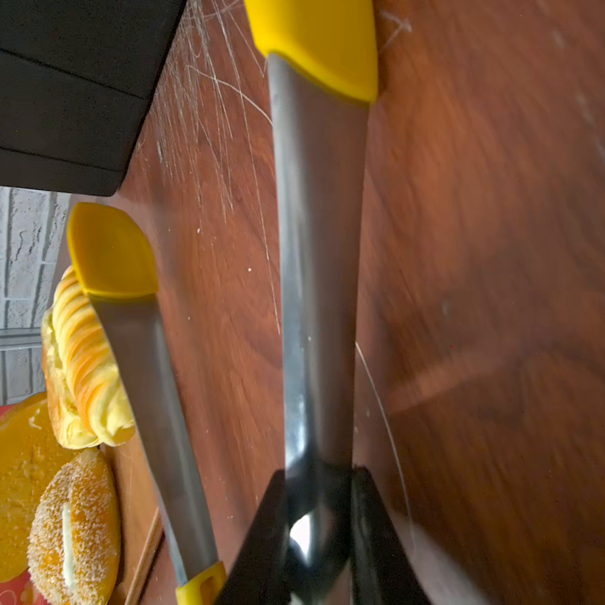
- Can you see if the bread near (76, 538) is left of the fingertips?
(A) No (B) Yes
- B
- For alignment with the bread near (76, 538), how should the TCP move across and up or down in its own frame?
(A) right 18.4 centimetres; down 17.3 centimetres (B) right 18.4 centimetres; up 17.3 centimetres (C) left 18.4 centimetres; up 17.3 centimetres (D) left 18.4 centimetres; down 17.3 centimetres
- D
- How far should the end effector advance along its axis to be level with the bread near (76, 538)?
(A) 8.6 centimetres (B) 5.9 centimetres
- A
